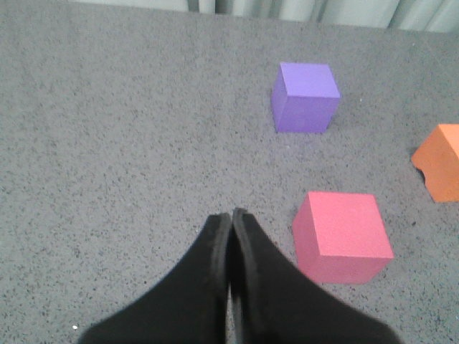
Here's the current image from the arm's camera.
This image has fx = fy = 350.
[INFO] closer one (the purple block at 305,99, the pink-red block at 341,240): the pink-red block
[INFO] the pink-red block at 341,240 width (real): 8.2 centimeters
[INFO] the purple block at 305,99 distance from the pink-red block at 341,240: 17.1 centimeters
